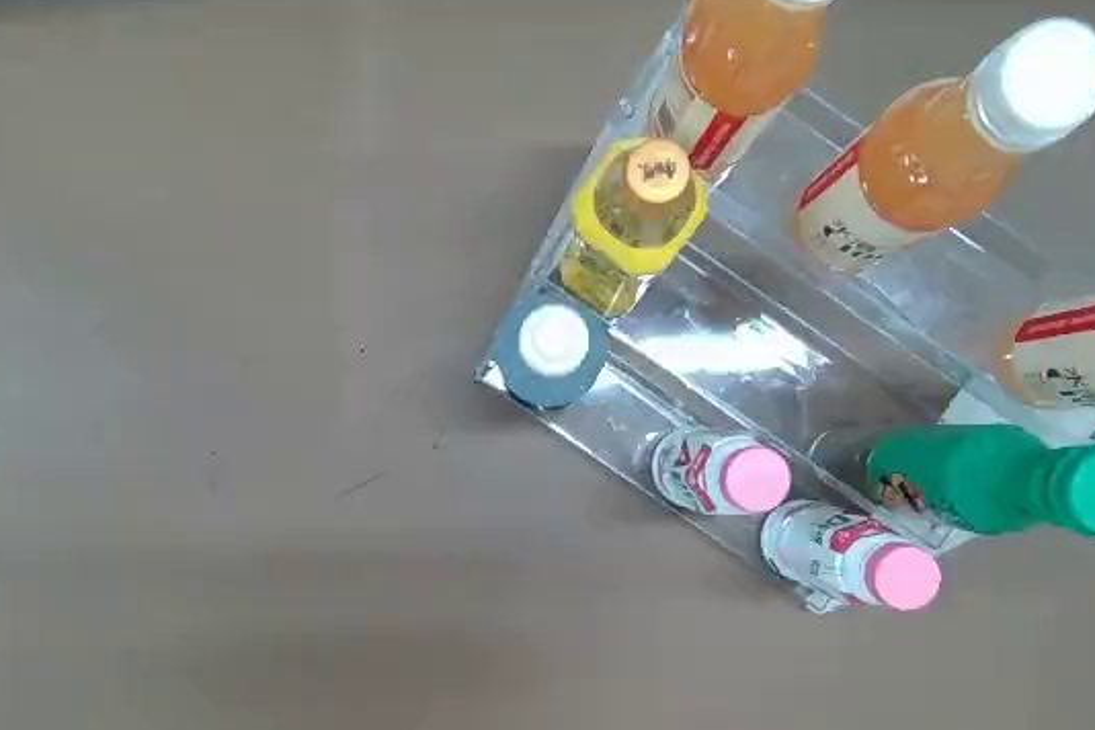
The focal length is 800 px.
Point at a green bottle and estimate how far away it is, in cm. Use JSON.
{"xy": [993, 480], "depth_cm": 43.2}
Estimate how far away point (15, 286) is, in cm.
67.5
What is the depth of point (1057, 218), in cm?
64.8
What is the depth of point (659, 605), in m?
0.678
